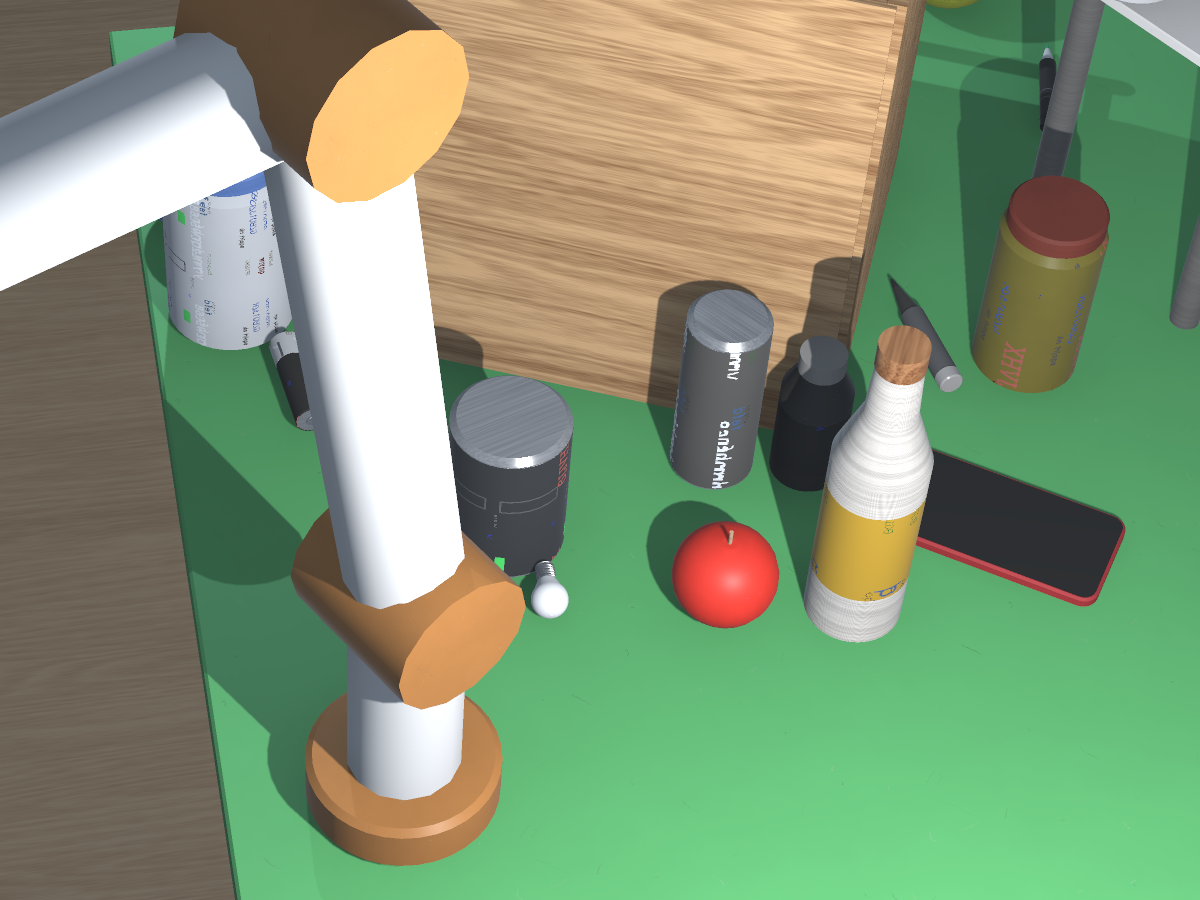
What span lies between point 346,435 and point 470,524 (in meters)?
0.379

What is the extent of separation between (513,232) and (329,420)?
1.473ft

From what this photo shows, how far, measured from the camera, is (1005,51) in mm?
2178

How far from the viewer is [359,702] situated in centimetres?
161.2

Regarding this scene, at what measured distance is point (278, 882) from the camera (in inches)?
65.44

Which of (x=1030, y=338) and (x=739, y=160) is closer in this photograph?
(x=739, y=160)

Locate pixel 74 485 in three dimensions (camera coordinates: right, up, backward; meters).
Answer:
(-0.538, -0.036, -3.035)

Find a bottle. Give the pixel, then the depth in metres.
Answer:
(873, 498), 1.703 metres

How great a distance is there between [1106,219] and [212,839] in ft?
4.056

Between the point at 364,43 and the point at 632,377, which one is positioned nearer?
the point at 364,43

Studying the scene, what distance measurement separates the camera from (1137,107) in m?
2.146

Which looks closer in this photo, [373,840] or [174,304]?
[373,840]

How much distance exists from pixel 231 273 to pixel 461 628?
1.374 ft

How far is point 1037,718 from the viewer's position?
1773 mm

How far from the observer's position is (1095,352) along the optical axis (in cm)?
197.9

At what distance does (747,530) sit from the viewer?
1.782 m

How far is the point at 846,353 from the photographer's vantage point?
182.0 centimetres

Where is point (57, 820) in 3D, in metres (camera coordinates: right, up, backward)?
(-0.506, -0.345, -2.764)
